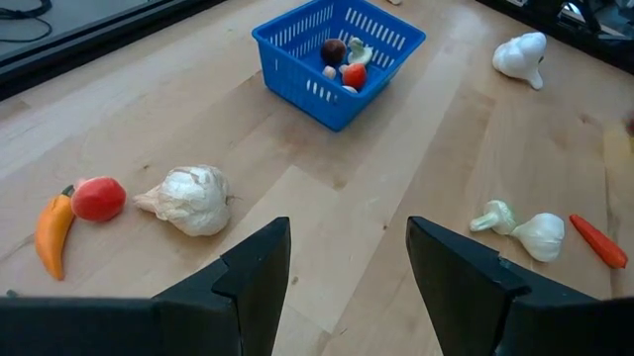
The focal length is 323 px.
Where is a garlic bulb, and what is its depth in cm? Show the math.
Pixel: (194, 197)
Edge pixels: (163, 180), (230, 217)
Span in pixels = √((230 - 163)² + (217 - 180)²) = 77 px
Actual span ≈ 4.7 cm
Depth = focal length × actual span / span in pixels = 323 × 4.7 / 77 = 19.7 cm
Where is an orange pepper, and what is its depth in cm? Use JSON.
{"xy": [52, 233], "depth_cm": 18.7}
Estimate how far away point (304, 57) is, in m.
0.353
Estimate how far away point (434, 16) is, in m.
0.499
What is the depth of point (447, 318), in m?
0.080
